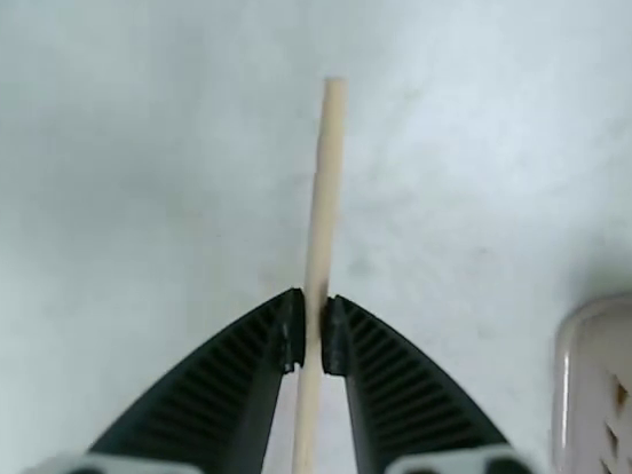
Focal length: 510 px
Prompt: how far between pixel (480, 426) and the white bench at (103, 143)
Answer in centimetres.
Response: 12.9 centimeters.

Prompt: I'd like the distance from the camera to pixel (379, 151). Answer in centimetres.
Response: 15.6 centimeters.

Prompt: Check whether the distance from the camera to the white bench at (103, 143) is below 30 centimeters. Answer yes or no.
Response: Yes.

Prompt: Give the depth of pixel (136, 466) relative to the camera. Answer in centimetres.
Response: 7.7 centimeters.

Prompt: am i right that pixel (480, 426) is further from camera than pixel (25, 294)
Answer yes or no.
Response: No.

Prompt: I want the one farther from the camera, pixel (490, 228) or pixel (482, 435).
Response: Pixel (490, 228).

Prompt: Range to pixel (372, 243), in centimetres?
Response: 16.6 centimeters.

